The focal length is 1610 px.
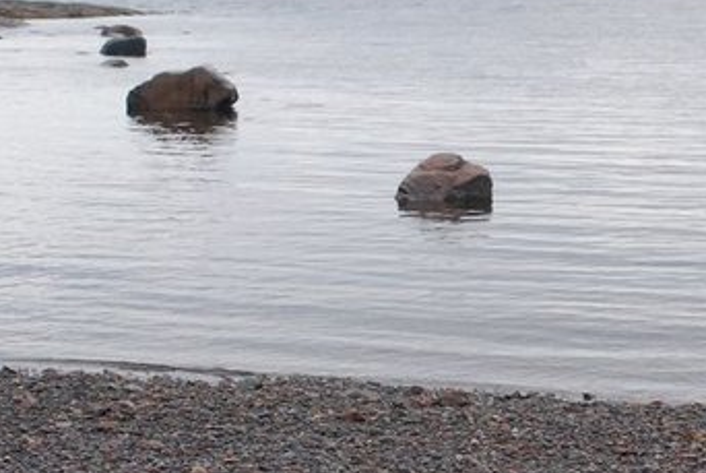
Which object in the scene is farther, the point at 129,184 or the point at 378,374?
the point at 129,184

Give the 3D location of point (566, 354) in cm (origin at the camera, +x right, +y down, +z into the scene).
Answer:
(252, 139, 1890)

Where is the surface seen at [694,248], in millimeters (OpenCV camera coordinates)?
(5537, 202, 25855)

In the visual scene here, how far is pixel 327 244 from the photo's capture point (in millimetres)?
26784

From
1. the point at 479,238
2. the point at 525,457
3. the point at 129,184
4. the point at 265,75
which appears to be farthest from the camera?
the point at 265,75

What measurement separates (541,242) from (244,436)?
506 inches

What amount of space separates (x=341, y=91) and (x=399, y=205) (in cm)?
3192

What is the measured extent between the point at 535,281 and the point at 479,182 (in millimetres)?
6963

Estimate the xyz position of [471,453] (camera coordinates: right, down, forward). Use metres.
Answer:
(1.02, 1.85, 13.76)

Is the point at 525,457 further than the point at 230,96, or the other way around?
the point at 230,96

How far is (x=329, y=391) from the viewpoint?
16.5 metres

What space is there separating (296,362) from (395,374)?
132cm

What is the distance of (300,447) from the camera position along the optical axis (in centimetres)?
1404

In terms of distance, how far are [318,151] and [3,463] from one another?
28.0 meters

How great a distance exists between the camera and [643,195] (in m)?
32.0

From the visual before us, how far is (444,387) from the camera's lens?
17.6 m

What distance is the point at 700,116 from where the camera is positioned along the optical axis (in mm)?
50913

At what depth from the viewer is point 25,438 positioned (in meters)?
14.2

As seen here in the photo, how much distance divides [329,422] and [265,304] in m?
7.42

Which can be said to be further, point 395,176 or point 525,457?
point 395,176

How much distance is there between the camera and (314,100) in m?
57.6

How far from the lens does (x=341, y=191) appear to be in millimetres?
33269

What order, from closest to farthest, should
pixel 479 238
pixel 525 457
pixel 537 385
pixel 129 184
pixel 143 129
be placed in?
pixel 525 457 < pixel 537 385 < pixel 479 238 < pixel 129 184 < pixel 143 129
